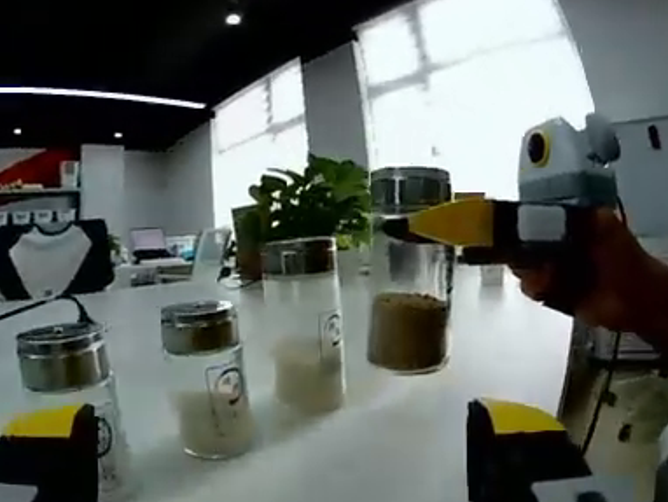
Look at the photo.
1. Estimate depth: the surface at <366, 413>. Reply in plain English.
The picture puts the surface at <366, 413> at a depth of 9.4 in.
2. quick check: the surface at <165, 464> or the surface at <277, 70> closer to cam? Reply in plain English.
When the surface at <165, 464> and the surface at <277, 70> are compared by distance to the camera, the closer is the surface at <165, 464>.
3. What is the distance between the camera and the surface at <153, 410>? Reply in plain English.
From where the picture was taken, the surface at <153, 410> is about 9.3 in away.
